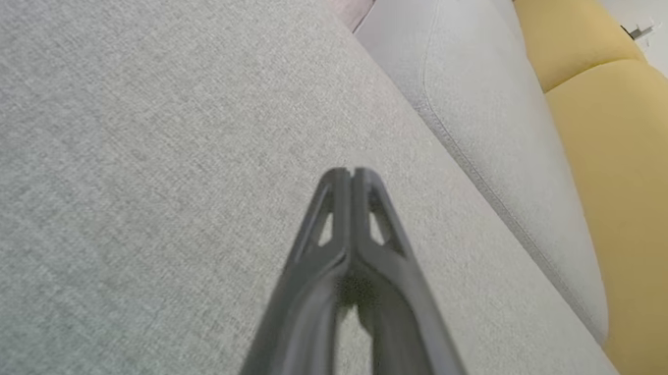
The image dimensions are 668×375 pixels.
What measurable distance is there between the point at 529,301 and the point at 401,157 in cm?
16.4

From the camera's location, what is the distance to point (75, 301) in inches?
5.32

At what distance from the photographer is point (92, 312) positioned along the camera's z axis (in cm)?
13.7

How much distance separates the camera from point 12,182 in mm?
135

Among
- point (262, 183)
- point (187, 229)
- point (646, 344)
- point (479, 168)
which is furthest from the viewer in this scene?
point (646, 344)

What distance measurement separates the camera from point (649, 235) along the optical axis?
2.989 ft

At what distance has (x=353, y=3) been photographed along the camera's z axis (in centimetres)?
153.9

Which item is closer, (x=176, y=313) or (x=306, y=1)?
(x=176, y=313)

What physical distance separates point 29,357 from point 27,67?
89mm

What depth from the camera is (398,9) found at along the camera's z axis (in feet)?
3.232

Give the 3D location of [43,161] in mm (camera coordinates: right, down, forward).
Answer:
(-86, -8, 144)

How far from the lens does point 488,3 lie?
1.329m

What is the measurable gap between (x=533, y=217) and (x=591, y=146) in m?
0.691

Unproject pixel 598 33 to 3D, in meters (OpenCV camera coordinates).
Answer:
(0.947, -0.549, 1.636)

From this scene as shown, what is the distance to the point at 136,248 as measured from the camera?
154 mm

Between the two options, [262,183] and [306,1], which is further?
[306,1]

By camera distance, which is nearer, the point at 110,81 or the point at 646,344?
the point at 110,81

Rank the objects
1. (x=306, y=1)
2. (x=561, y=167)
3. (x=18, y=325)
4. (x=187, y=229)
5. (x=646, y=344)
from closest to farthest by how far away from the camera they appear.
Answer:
1. (x=18, y=325)
2. (x=187, y=229)
3. (x=306, y=1)
4. (x=646, y=344)
5. (x=561, y=167)

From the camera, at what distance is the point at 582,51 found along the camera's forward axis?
1.609 metres

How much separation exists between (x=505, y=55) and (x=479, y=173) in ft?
1.760

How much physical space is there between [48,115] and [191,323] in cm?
8.0

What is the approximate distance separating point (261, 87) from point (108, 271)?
4.89 inches

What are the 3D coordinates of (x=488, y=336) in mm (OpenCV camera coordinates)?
(94, 90, 296)
